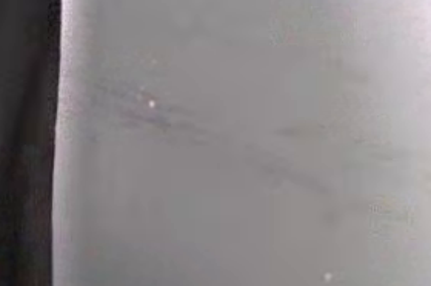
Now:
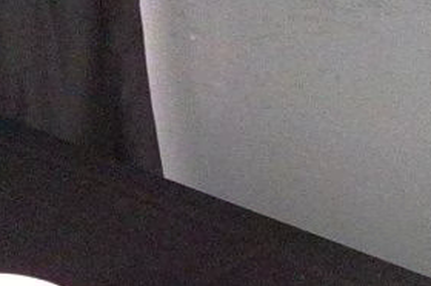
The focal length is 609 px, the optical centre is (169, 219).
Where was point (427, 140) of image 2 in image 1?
out of view
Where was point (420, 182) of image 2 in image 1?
out of view
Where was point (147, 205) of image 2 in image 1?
out of view
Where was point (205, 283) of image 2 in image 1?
out of view
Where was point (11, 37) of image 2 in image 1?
out of view
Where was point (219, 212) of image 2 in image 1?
out of view
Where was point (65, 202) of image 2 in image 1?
out of view
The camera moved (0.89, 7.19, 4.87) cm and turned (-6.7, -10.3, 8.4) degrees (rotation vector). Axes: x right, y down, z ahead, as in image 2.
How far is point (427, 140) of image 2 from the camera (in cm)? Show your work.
Match in image 1: out of view, so can't triangulate
Estimated depth: about 67.8 cm
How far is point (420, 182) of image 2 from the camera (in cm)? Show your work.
Match in image 1: out of view, so can't triangulate
Estimated depth: about 70.0 cm
